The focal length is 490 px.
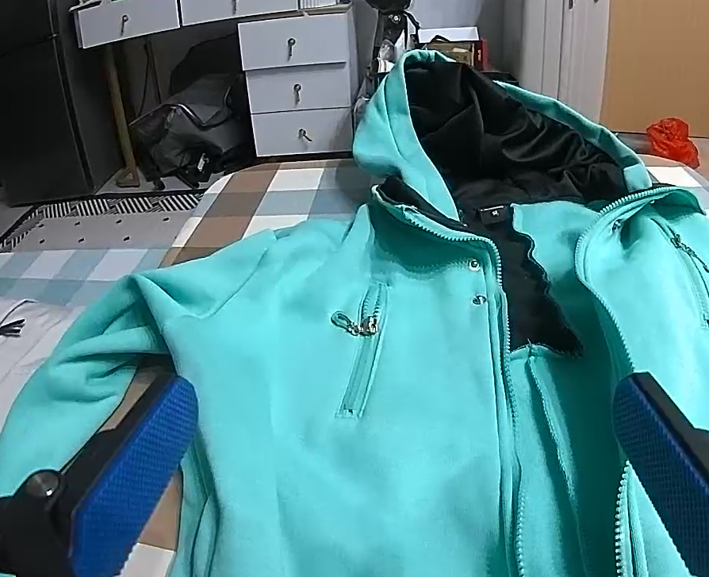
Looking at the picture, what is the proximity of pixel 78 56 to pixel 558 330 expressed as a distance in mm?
1713

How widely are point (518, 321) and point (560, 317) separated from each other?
31mm

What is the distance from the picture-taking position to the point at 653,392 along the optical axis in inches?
3.47

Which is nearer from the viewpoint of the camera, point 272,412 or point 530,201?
point 272,412

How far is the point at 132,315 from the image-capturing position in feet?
1.000

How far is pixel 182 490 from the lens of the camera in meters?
0.244

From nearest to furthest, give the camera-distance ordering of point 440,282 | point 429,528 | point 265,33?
point 429,528
point 440,282
point 265,33

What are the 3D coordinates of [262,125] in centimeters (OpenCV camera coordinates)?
(-29.2, -49.9, 144.0)

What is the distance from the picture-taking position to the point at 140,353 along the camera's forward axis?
29.6 cm

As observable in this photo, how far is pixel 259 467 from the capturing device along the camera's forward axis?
9.42 inches

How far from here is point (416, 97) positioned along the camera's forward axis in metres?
0.504

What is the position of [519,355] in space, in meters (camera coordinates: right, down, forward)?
(0.104, 0.044, 0.300)

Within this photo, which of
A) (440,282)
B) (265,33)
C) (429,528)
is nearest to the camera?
(429,528)

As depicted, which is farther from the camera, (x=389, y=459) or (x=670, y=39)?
(x=670, y=39)

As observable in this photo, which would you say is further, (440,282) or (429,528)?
(440,282)

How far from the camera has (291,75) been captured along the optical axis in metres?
1.332

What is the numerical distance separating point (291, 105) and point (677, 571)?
4.766 ft

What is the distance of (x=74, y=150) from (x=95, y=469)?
1.782 meters

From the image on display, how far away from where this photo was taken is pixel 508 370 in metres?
0.288

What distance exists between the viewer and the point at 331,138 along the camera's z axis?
4.796 ft

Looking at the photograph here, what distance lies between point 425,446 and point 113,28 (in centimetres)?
152.0

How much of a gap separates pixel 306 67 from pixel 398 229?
3.684 ft

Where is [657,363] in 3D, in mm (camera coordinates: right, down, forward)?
(173, 48, 241)
